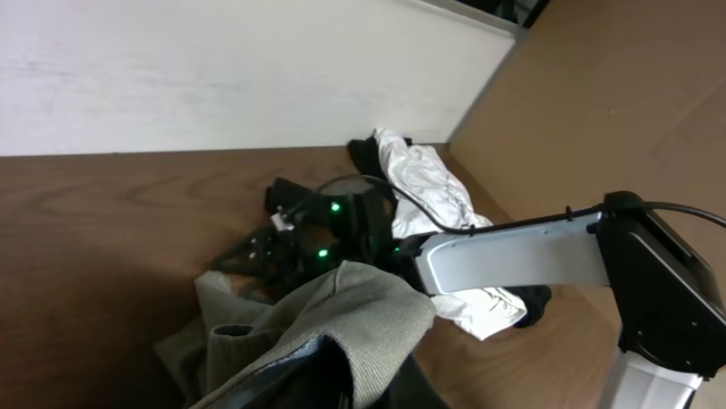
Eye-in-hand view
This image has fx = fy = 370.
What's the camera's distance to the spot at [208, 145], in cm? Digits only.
70.5

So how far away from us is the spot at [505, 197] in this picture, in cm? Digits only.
103.6

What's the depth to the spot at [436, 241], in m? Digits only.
0.408

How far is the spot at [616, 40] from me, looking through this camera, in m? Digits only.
0.802

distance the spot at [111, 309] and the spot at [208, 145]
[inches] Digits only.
13.9

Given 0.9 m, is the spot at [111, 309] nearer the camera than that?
Yes.

